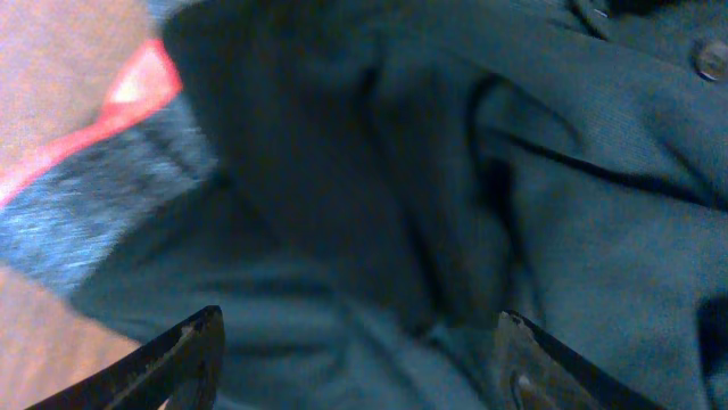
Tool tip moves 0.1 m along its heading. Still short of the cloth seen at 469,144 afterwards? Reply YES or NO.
NO
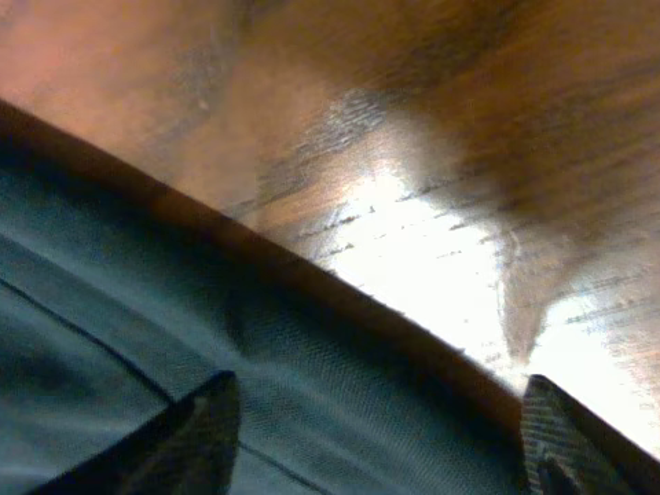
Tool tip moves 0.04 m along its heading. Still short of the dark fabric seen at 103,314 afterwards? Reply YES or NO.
NO
